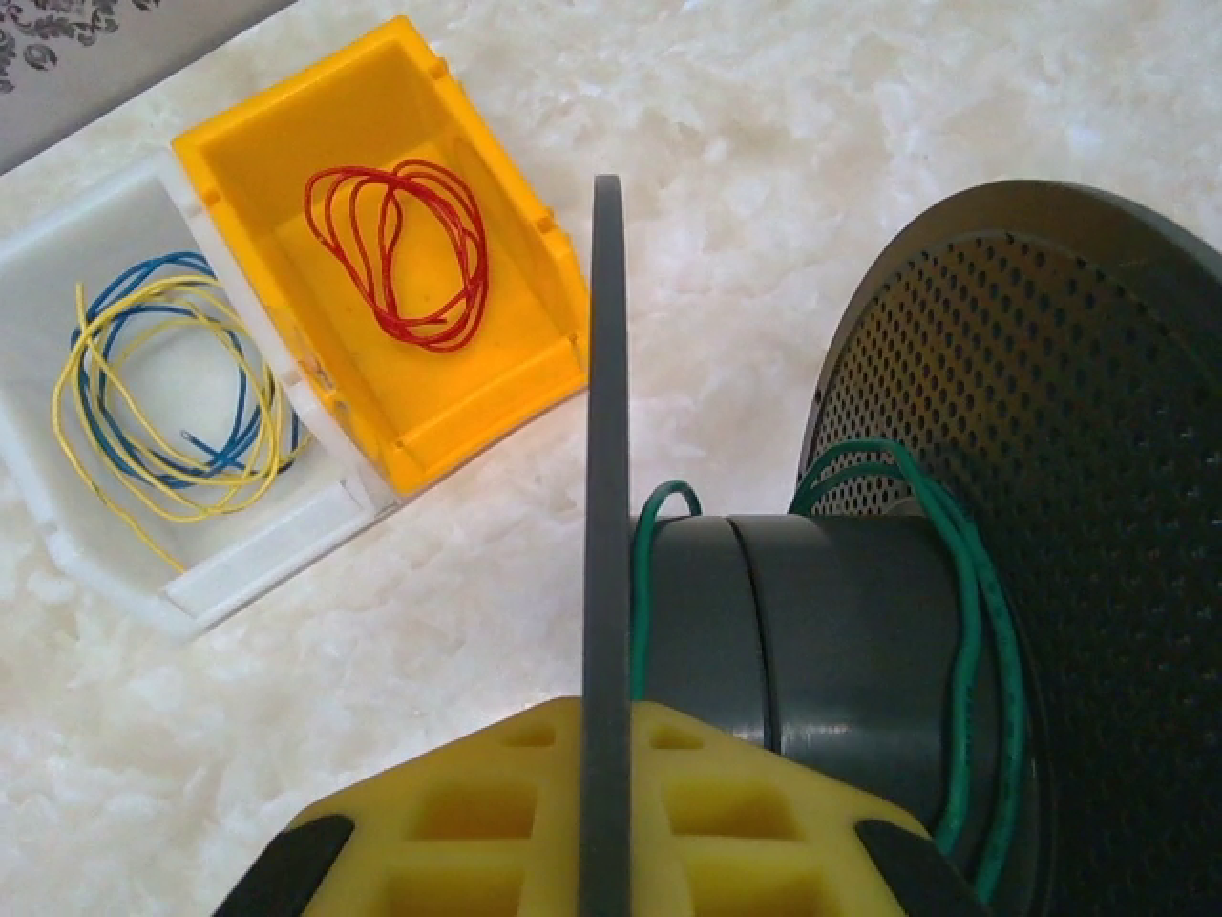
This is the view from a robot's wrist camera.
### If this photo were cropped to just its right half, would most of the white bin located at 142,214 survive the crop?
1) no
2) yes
1

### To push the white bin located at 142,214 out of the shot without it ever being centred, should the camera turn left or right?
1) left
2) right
2

